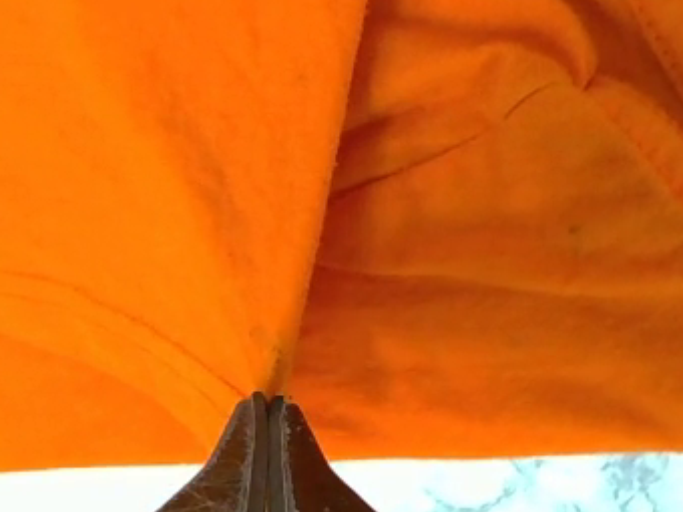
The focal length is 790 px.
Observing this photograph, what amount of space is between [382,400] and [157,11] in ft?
0.31

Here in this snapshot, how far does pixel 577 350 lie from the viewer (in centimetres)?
15.1

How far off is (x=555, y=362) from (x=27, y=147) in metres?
0.14

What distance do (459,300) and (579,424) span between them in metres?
0.03

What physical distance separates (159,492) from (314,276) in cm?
10.1

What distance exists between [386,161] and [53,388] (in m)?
0.14

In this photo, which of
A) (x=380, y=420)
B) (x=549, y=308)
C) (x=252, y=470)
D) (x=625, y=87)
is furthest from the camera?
(x=380, y=420)

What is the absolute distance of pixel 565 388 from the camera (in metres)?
0.15

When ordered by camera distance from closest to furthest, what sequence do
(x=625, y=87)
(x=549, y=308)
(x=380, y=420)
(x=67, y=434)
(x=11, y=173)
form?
(x=625, y=87) < (x=549, y=308) < (x=380, y=420) < (x=11, y=173) < (x=67, y=434)

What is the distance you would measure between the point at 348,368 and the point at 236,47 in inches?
2.83

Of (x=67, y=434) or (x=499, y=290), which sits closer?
(x=499, y=290)

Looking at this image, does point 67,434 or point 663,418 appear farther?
point 67,434

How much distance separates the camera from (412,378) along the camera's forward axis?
16.8 cm

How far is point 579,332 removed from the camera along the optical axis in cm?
14.9

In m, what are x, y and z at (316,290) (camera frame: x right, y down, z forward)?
(-0.006, 0.008, 0.173)

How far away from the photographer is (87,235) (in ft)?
0.64

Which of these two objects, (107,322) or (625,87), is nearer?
(625,87)

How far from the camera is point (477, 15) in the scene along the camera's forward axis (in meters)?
0.14

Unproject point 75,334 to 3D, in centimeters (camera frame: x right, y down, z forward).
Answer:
(-7.2, 2.1, 20.8)

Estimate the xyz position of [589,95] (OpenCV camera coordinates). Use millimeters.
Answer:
(39, -25, 128)

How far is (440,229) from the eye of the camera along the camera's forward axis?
5.93 inches

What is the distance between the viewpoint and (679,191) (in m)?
0.13

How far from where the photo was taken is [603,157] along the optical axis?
0.13 m
